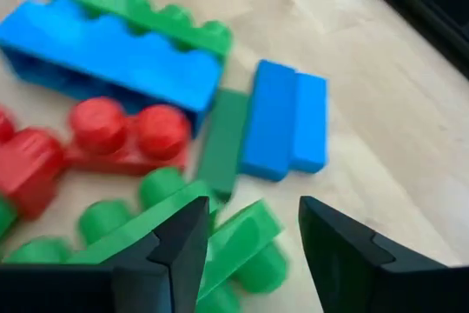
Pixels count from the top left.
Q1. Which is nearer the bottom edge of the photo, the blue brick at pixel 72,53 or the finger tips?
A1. The finger tips.

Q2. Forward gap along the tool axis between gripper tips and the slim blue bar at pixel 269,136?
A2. About 7.9 centimetres.

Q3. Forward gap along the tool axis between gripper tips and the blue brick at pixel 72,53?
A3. About 7.6 centimetres.

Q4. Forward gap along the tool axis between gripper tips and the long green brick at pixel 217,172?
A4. About 5.4 centimetres.

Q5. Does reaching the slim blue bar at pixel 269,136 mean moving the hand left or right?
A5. Right.

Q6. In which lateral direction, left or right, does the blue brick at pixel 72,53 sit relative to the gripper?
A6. Left.

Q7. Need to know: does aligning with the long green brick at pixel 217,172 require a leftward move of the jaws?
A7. Yes.

